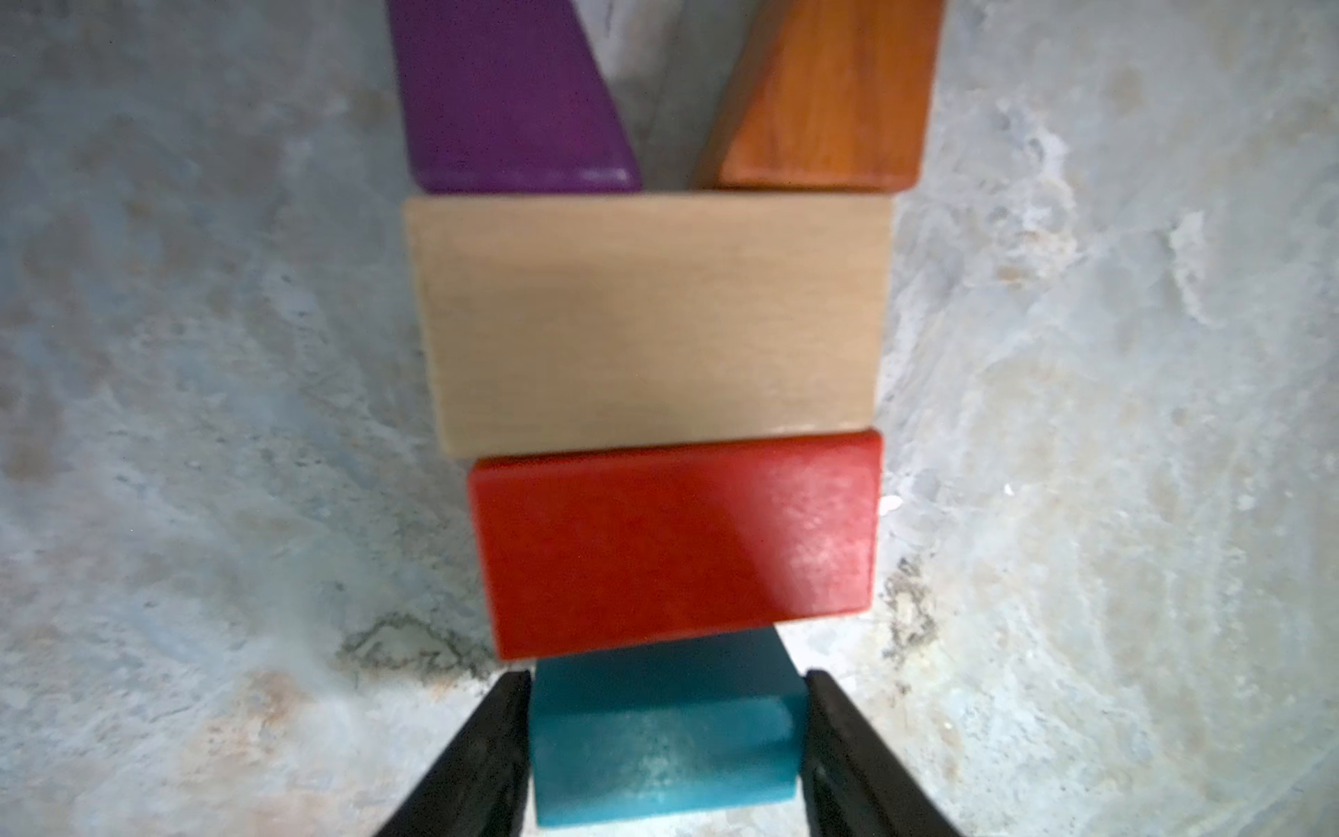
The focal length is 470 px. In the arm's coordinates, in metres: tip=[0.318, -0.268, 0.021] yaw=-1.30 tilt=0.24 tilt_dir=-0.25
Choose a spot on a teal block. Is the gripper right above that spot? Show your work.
Teal block: at (657, 739)
Where the gripper would land: (661, 692)
Error right in the picture ~ -0.003 m
Error up in the picture ~ 0.007 m (as if seen from straight overhead; perspective puts the point's pixel below the landing spot)
Picture right, in the arm's axes = (cos(yaw), sin(yaw)) = (cos(-1.30), sin(-1.30)) = (0.267, -0.964)
Picture up, in the arm's axes = (-sin(yaw), cos(yaw)) = (0.964, 0.267)
Move = error right * picture right + error up * picture up = -0.003 * (0.267, -0.964) + 0.007 * (0.964, 0.267) = (0.006, 0.005) m
Goal = tip + move = (0.318, -0.268) + (0.006, 0.005) = (0.324, -0.263) m
Length of the move = sqrt(0.006**2 + 0.005**2) = 0.008 m
Lined up (within 0.02 m)? 0.008 < 0.02, so yes
